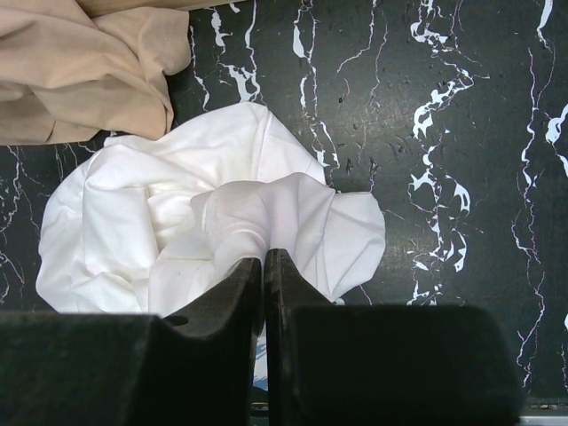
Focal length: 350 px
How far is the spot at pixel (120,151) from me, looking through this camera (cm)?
Close to 27.6 centimetres.
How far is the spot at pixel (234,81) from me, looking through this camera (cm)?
Close to 31.0 centimetres.
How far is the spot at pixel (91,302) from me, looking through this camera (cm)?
Close to 26.5 centimetres.
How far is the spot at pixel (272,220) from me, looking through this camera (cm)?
Close to 18.2 centimetres.
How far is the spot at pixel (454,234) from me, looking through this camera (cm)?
Close to 30.8 centimetres.
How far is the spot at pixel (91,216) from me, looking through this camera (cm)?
Close to 27.1 centimetres.
